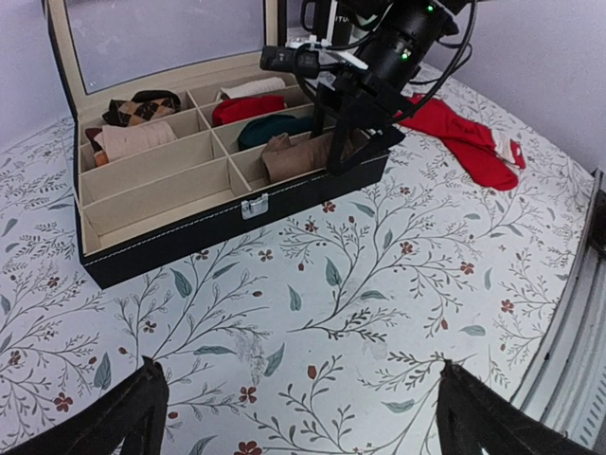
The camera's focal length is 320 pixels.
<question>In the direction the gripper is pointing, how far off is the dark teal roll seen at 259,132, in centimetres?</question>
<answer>31.3</answer>
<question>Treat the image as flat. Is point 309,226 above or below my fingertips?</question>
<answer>above</answer>
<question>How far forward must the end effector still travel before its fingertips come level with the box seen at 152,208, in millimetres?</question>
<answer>230</answer>
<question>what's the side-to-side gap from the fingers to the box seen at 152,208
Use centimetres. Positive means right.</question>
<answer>-15.6</answer>
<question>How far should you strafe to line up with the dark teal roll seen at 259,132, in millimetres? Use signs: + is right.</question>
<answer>-48</answer>
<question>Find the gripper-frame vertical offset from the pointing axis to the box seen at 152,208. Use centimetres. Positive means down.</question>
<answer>3.5</answer>
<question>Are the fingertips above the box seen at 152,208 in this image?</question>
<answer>no</answer>
